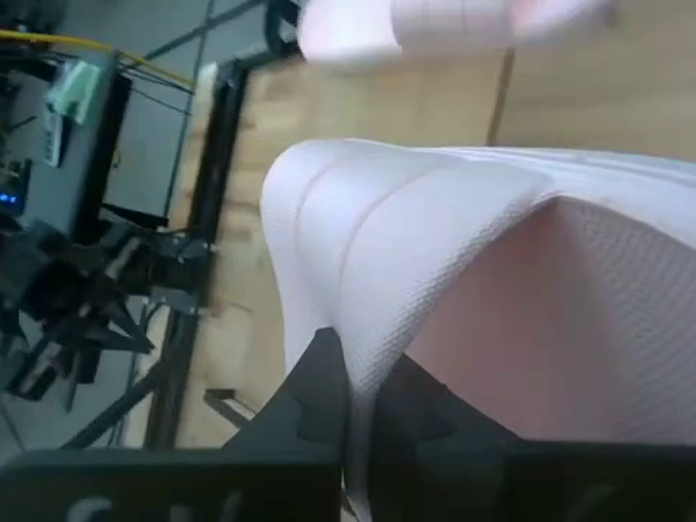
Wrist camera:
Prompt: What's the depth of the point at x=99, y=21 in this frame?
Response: 446.2 centimeters

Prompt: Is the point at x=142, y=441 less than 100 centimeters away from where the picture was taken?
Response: yes

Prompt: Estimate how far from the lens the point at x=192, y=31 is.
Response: 310.7 centimeters

